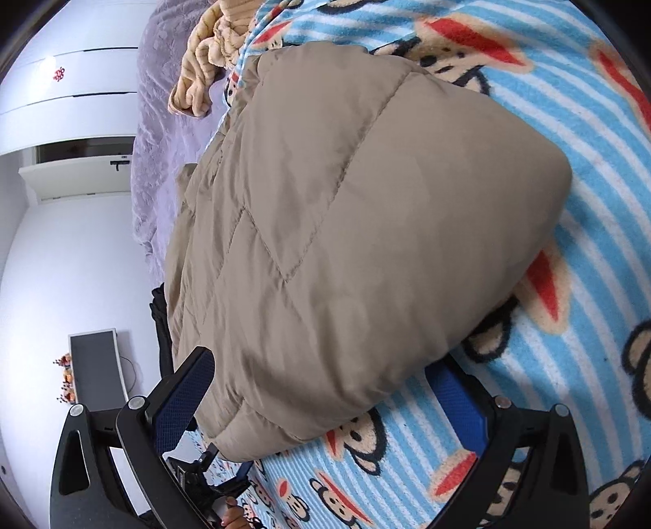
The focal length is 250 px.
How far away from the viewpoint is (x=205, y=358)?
100 mm

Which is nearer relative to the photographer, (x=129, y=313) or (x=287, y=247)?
(x=287, y=247)

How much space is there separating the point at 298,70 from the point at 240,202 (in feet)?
0.246

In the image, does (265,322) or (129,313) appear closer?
(265,322)

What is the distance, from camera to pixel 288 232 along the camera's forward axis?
9.4 cm

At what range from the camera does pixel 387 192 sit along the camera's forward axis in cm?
6.3

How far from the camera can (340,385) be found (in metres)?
0.085

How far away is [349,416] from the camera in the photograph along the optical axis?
101 millimetres

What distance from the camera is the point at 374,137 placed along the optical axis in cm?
6.4

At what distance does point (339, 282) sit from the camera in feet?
0.256

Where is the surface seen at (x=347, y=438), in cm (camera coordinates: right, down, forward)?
(2.2, 12.3, 16.4)

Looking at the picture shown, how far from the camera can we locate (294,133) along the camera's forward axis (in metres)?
0.087

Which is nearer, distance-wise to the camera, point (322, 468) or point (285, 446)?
point (285, 446)

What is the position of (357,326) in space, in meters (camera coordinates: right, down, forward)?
(0.012, 0.015, 0.075)

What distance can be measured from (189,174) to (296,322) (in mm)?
265

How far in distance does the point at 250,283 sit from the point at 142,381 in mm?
1930

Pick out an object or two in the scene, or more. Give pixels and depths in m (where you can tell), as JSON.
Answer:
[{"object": "dark screen", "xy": [98, 366]}, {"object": "black garment", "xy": [161, 326], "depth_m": 0.623}]

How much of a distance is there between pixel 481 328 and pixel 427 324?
0.181 ft
